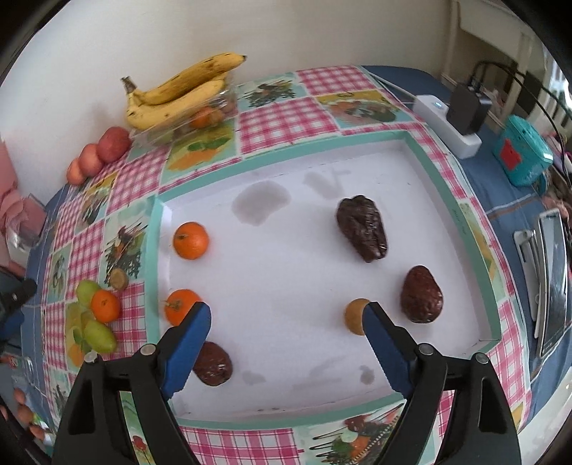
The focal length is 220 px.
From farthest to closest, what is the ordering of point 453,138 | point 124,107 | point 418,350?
point 124,107
point 453,138
point 418,350

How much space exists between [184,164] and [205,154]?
3.3cm

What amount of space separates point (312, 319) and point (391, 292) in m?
0.070

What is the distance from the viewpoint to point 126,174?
11.82 inches

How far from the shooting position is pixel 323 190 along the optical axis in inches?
8.32

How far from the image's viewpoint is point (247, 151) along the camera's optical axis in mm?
249

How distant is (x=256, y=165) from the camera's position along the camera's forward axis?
213 mm

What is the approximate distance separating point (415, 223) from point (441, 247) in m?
0.035

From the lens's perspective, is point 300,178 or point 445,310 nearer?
point 445,310

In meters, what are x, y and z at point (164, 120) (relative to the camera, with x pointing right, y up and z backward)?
(-0.177, 0.185, -0.248)

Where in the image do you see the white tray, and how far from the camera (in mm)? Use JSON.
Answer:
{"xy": [443, 200], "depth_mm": 169}

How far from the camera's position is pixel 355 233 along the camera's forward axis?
0.532ft

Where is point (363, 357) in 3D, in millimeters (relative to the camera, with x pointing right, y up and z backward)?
(62, -88, -149)

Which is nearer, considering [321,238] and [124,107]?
[321,238]

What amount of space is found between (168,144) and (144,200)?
0.122 m

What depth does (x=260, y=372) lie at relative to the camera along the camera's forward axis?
0.157 m

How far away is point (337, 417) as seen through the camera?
112mm

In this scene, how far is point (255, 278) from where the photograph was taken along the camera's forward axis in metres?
0.188

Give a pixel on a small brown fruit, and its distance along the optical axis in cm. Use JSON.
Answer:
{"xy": [354, 315], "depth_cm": 14.3}

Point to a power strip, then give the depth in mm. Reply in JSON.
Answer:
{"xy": [447, 125], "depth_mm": 201}
